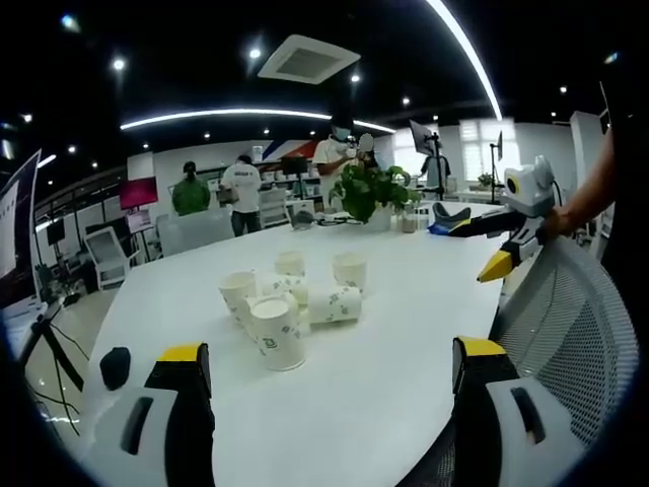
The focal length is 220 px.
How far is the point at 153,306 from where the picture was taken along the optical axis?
415mm

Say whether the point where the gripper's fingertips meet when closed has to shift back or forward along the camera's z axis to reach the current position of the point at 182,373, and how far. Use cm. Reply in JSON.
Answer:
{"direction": "back", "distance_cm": 6.6}

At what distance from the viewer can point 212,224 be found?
1095 millimetres

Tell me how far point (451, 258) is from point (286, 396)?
0.550 m

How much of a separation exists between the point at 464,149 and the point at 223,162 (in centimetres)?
643.0

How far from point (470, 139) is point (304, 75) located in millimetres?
4590

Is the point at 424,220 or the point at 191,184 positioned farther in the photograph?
the point at 191,184

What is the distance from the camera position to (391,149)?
5.796 m

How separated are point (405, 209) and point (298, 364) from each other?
0.766 m

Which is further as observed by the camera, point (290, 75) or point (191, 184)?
point (290, 75)

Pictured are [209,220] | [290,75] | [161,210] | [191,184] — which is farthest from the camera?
[161,210]

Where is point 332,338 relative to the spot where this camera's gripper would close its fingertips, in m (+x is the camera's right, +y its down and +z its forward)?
(0.007, 0.100, 0.189)

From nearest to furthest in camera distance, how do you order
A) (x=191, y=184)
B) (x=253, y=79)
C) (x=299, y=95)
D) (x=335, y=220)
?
1. (x=335, y=220)
2. (x=191, y=184)
3. (x=253, y=79)
4. (x=299, y=95)

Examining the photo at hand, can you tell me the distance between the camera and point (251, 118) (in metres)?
4.374

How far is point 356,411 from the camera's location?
180 millimetres

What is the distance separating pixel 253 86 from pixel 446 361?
158.14 inches

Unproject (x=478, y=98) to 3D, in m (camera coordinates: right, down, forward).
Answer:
(3.360, -3.240, 3.119)

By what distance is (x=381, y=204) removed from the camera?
893 mm

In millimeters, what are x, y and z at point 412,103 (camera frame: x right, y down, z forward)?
(1972, -3293, 4046)

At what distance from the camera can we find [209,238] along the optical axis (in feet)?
3.525

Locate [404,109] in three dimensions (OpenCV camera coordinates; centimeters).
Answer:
(187.4, -334.1, 438.2)

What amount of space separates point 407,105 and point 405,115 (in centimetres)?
41.1

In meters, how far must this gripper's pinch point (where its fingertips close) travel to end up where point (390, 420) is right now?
0.156

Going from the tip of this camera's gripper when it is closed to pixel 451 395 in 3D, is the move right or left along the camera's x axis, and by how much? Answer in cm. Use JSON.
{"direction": "right", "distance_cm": 14.3}

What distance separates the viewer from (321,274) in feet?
1.833

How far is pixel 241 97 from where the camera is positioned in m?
2.983

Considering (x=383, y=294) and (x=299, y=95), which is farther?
(x=299, y=95)
